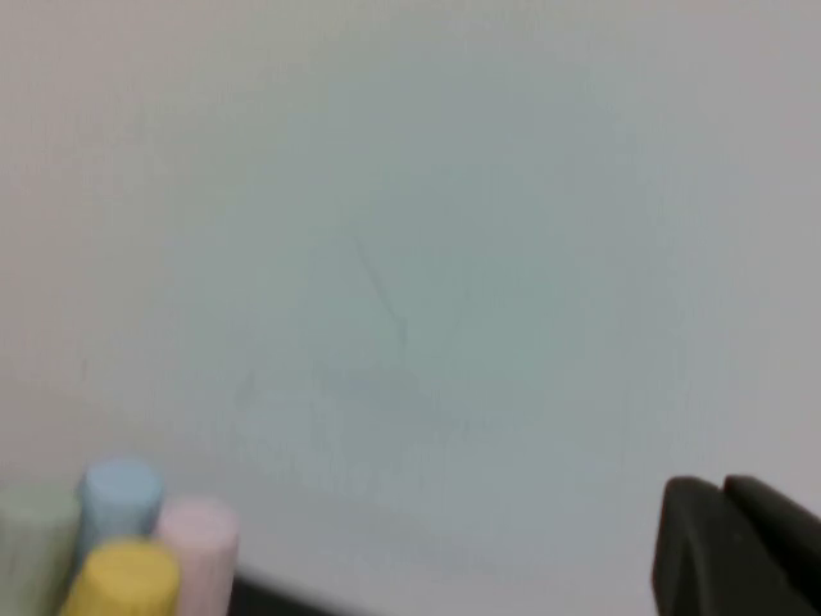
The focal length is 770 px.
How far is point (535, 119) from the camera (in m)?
0.588
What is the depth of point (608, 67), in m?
0.571
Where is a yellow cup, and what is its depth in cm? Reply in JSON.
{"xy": [130, 578], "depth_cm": 44.1}
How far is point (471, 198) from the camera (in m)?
0.608
